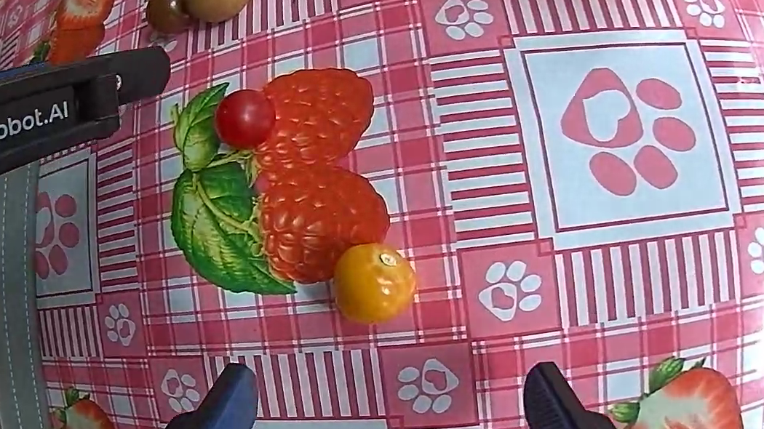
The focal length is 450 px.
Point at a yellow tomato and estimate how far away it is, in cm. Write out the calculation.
Location: (375, 283)
Edges: (332, 283), (416, 283)
Size in the image = 416 - 332 = 84 px
True size ~ 2.4 cm
Depth = focal length * true size / size in the image = 450 * 2.4 / 84 = 12.9 cm
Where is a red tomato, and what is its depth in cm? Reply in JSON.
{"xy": [246, 117], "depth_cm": 13.7}
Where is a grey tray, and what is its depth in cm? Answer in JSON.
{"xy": [9, 312], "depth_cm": 15.9}
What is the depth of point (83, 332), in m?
0.173
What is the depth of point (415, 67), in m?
0.144
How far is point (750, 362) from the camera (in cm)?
11.8
